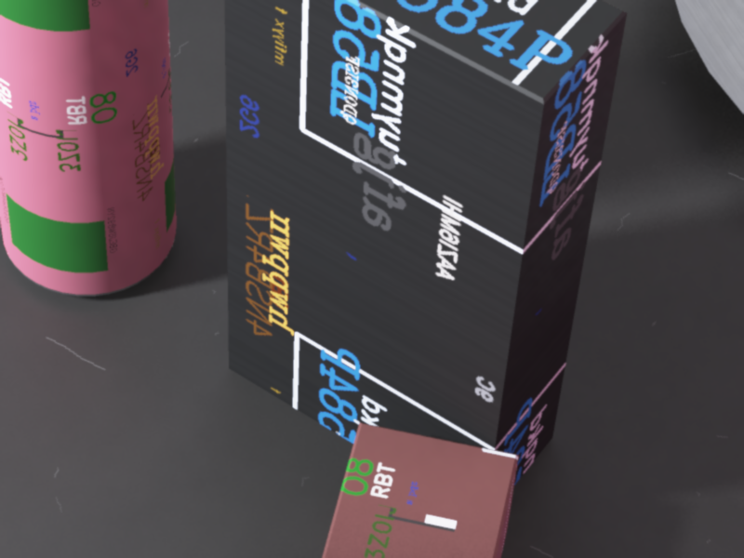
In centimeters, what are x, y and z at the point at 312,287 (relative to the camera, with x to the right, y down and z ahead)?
(-1.6, 0.2, 64.6)

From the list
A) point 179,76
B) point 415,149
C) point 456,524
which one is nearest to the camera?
point 415,149

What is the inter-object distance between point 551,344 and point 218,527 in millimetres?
109

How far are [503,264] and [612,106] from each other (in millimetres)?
203

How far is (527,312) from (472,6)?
91 millimetres

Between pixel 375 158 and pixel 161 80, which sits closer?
pixel 375 158

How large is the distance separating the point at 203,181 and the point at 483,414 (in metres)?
0.155

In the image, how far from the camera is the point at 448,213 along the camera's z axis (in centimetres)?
58.6

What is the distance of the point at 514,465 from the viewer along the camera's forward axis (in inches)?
25.23

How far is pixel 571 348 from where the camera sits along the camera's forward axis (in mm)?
714

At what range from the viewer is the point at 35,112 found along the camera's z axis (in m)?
0.652

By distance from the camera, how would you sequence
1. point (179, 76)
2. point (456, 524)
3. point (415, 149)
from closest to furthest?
point (415, 149), point (456, 524), point (179, 76)

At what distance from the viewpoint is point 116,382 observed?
70.0 centimetres

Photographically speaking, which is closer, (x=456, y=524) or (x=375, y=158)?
(x=375, y=158)

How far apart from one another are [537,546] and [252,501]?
8.2 centimetres

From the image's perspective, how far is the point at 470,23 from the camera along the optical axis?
21.69 inches

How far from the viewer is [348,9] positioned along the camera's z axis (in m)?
0.557

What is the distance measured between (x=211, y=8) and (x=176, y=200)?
0.279ft

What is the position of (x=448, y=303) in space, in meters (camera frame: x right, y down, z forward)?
(0.020, 0.006, 0.612)

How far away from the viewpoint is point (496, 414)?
633 millimetres

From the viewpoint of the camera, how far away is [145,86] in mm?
657

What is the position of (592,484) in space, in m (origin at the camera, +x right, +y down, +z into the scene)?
(0.064, 0.059, 0.684)
